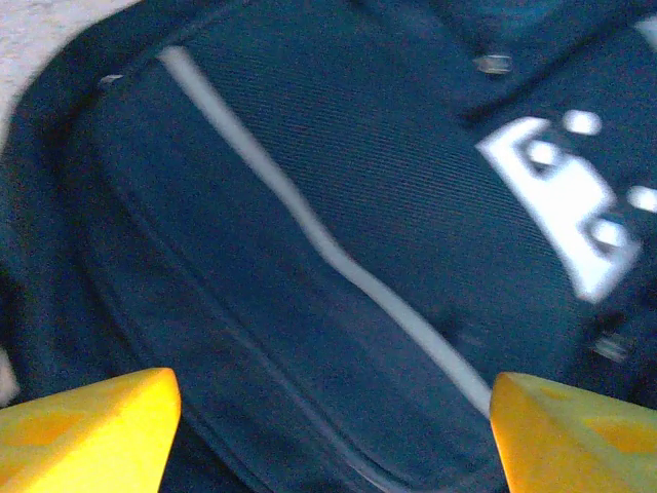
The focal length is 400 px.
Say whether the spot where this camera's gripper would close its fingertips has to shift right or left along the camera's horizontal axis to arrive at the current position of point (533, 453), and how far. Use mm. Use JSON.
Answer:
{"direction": "right", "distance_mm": 38}

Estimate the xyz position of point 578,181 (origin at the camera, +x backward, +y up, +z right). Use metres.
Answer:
(-0.243, 0.040, 0.153)

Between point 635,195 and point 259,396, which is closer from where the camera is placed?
point 259,396

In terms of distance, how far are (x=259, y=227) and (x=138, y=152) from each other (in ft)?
0.211

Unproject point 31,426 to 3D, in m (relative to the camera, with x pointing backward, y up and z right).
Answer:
(-0.067, -0.031, -0.051)

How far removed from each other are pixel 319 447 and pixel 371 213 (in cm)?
11.1

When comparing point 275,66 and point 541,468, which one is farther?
point 275,66

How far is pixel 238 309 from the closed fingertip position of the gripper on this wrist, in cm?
9.6

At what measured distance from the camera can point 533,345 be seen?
211 mm

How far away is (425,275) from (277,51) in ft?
0.430

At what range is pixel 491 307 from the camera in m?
0.206

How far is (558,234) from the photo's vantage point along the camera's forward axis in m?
0.230

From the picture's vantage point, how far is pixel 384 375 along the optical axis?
187mm

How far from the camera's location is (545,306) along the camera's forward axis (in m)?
0.217

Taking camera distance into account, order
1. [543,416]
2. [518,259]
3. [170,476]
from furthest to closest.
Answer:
[518,259], [170,476], [543,416]

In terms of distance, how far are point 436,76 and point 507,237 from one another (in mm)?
99

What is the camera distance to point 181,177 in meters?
0.183

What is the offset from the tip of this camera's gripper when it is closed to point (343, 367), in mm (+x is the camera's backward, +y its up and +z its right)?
(-91, -22, 6)

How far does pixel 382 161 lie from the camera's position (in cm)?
19.9

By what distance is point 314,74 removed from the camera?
19.7 centimetres

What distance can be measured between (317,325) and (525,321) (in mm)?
113

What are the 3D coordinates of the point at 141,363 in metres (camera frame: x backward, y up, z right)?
(-0.177, -0.052, -0.084)

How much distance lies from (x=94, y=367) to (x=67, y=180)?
3.43 inches

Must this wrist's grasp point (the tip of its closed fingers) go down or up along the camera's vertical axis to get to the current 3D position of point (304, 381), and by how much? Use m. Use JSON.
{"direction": "down", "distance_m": 0.027}

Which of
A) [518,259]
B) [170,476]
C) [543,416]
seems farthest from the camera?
[518,259]

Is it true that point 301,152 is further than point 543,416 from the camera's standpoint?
Yes

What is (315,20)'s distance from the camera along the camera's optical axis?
8.02 inches
